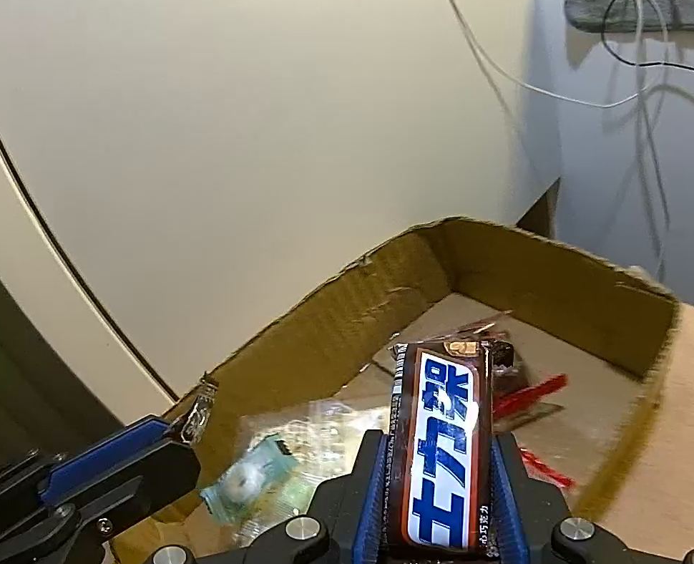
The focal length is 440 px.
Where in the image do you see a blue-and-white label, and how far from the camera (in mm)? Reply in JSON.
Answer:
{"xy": [446, 447], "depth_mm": 104}

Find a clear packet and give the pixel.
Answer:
(267, 488)

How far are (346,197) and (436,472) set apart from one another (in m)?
0.303

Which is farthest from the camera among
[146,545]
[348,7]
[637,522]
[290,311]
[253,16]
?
[348,7]

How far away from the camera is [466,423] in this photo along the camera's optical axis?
108 millimetres

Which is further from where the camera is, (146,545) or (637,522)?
(146,545)

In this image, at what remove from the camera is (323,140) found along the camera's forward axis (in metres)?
0.348

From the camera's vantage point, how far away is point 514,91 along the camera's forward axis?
508 millimetres

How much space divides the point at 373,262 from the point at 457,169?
25.6 centimetres

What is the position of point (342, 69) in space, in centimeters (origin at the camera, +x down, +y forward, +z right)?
(-17.6, 33.9, -1.0)

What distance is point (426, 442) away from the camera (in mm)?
106

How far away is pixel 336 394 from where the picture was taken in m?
0.267

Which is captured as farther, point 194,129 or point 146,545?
point 194,129

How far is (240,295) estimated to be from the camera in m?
0.328

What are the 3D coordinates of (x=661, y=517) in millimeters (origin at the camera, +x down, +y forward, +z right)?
(101, 135, 133)

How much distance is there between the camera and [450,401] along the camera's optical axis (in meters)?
0.113

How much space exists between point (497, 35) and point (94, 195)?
46.3cm

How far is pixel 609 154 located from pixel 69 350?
2.257 feet

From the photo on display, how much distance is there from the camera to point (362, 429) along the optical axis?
0.193m
